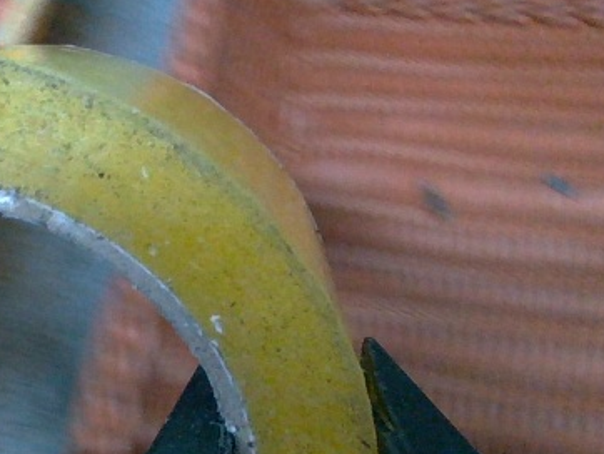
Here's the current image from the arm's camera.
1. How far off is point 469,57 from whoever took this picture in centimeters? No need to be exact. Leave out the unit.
28
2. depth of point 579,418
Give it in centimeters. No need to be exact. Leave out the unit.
22
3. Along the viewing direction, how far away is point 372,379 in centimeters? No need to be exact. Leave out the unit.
9
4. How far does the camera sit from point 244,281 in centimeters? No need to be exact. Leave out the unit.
7
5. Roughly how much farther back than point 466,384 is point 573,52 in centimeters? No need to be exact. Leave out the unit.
5
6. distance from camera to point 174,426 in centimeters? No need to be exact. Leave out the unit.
8
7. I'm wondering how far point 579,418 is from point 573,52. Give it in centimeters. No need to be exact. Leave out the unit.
14
